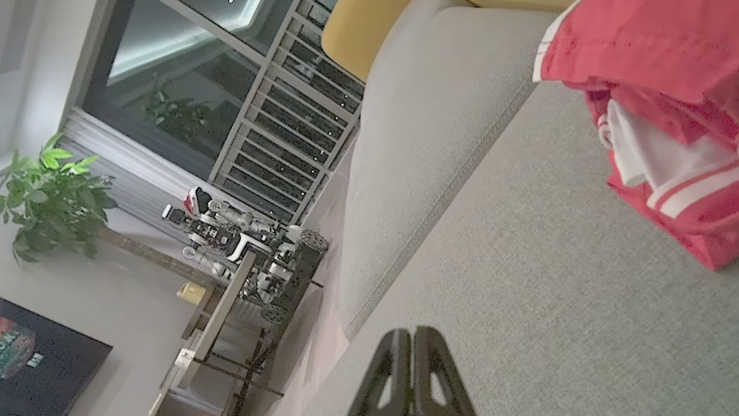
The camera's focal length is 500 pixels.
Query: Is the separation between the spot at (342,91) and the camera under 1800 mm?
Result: No.
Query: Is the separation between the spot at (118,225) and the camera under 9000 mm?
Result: Yes.
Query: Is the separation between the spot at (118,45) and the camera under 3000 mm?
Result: No.
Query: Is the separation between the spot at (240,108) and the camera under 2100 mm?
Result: No.
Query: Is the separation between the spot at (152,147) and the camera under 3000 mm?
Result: No.
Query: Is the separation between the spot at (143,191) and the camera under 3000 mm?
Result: No.
